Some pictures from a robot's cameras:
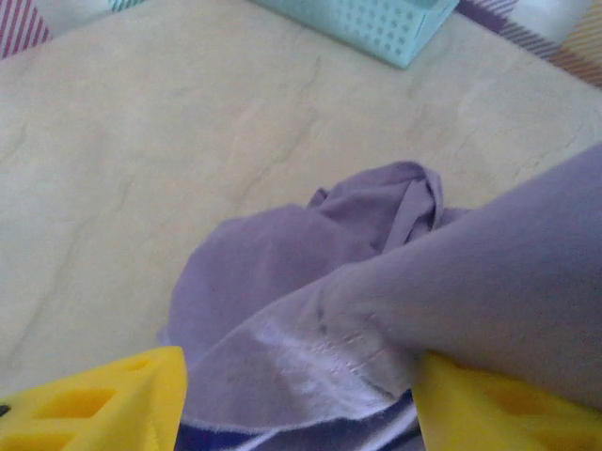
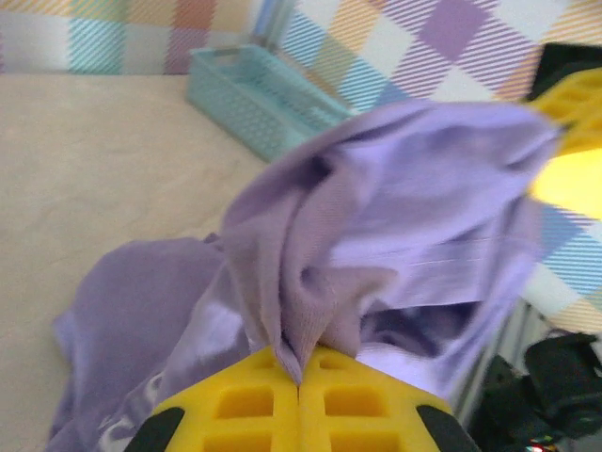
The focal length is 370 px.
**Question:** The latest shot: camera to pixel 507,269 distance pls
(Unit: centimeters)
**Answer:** 12.2 centimeters.

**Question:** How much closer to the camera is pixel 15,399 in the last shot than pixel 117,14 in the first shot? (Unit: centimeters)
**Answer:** 22.4 centimeters.

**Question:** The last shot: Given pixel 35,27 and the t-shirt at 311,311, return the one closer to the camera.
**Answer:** The t-shirt at 311,311.

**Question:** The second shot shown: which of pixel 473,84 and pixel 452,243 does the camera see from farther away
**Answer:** Pixel 473,84.

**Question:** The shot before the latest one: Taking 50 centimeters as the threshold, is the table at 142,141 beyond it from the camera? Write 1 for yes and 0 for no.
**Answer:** 0

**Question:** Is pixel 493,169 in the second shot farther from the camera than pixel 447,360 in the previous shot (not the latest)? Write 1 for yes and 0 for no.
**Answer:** 1

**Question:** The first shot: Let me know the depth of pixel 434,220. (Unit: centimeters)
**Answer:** 31.5 centimeters.

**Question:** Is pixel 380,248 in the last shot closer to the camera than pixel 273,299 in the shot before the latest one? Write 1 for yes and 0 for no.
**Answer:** 1

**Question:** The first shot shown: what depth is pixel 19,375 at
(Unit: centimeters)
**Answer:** 27.3 centimeters.

